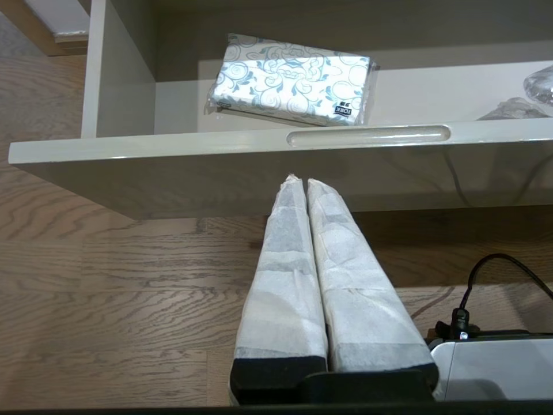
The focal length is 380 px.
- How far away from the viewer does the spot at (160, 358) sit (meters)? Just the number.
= 0.823
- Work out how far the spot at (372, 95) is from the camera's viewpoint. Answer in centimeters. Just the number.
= 52.4
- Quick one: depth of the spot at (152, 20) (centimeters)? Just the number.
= 53.1
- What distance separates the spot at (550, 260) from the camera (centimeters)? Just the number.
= 84.9
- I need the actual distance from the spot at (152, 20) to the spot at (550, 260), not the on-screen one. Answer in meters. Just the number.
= 0.943
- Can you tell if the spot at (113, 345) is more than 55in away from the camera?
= No
